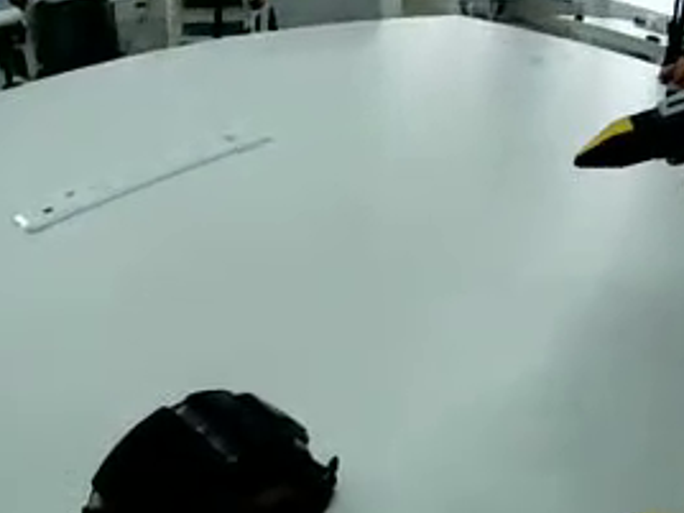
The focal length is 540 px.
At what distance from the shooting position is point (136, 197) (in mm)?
468

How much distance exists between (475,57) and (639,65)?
66.4 centimetres

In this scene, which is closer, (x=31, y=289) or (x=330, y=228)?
(x=31, y=289)

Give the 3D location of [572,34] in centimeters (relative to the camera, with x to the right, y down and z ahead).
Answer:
(136.0, -130.1, 277.6)

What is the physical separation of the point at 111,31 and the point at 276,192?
2.78m

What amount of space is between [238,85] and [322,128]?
0.817 feet

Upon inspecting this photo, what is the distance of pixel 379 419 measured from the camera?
0.27m

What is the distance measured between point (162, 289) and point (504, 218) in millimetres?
293

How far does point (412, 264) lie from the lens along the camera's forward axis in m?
0.40

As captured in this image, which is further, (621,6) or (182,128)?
(621,6)

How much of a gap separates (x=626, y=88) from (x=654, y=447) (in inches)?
40.82

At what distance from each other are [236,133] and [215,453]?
0.52 meters

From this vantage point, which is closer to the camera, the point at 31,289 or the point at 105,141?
the point at 31,289

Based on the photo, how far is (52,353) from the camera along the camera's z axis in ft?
0.95

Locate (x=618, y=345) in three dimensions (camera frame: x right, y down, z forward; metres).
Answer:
(0.185, 0.059, 0.323)

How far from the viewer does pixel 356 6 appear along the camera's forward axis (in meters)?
1.62

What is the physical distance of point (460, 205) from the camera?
18.97 inches

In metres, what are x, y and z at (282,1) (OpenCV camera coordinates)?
(-0.170, -0.738, 1.435)

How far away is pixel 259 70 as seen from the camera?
0.90 m

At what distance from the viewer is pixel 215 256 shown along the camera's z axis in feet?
1.28

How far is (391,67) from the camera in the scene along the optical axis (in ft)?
3.12

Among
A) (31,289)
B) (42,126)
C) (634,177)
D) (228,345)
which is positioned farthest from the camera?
(42,126)

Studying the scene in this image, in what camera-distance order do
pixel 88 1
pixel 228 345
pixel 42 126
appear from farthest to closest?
pixel 88 1 > pixel 42 126 > pixel 228 345
